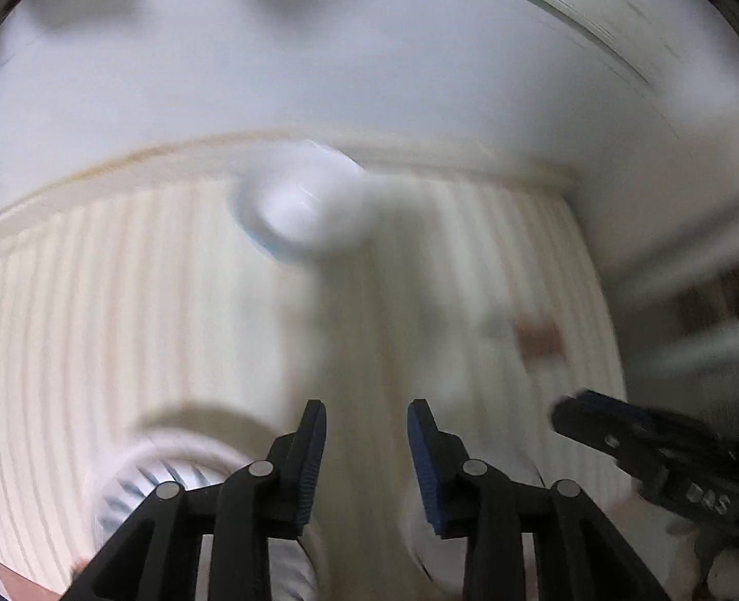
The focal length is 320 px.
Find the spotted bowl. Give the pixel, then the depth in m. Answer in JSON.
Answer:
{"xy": [300, 217], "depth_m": 0.304}

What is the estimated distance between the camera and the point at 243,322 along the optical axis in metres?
0.260

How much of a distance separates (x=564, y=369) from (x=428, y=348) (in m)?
0.190

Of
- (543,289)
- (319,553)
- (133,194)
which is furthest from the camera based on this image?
(543,289)

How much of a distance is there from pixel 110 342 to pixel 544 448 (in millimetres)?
468

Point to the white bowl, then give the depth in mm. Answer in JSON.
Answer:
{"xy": [424, 552], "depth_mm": 222}

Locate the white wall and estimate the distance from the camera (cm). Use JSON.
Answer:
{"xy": [362, 78], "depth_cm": 24.6}

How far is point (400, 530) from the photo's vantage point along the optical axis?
230 millimetres

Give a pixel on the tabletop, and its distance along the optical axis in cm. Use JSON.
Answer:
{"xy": [103, 311], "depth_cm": 22.7}

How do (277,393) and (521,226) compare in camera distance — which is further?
(521,226)

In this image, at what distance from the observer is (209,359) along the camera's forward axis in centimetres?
24.3

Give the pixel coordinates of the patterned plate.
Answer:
(155, 481)

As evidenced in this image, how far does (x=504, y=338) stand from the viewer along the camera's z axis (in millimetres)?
317

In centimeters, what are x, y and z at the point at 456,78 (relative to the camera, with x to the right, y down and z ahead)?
(8.7, -22.4, 25.0)

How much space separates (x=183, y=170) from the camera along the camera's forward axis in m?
0.288

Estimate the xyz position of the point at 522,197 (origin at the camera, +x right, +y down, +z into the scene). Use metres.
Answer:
(0.221, -0.153, 0.403)

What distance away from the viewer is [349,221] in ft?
1.026

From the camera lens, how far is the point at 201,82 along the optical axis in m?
0.206

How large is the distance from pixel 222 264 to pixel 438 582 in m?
0.380

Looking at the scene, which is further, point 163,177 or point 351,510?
point 163,177

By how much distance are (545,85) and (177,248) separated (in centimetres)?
42.4

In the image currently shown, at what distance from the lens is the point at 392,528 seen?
22.9cm
